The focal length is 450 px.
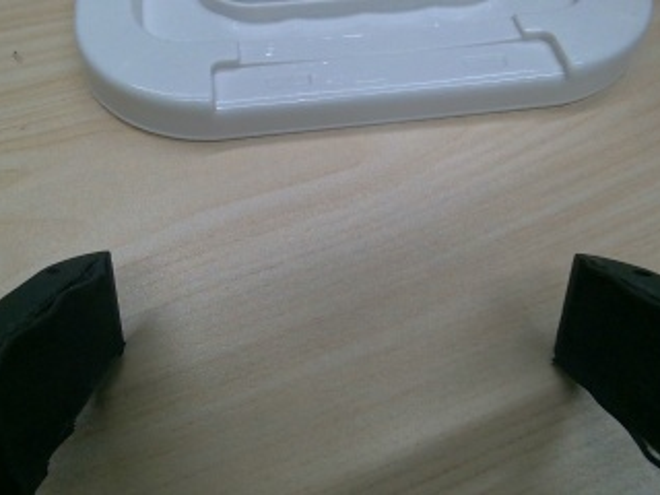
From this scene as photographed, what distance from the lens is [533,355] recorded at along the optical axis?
0.100m

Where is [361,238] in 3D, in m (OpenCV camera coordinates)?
(0.007, -0.002, 0.109)

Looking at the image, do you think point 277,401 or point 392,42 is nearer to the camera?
point 277,401

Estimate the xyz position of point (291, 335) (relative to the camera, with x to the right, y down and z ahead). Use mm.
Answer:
(-9, 19, 98)

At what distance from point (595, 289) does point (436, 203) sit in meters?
0.046

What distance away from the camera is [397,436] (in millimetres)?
90

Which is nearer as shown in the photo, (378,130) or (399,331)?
(399,331)

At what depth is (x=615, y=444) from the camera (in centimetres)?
9.3

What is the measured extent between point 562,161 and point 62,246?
130 mm

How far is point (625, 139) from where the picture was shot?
128 millimetres

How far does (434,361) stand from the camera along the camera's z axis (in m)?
0.097

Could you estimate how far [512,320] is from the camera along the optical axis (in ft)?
0.338

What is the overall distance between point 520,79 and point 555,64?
0.011 m

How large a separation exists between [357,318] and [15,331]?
0.065 meters

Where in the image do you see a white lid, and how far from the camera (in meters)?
(357,93), 0.116 meters

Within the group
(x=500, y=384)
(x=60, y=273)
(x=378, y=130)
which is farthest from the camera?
(x=378, y=130)

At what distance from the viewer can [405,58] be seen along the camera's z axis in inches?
4.77

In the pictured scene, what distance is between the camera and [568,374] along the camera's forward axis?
0.311 ft
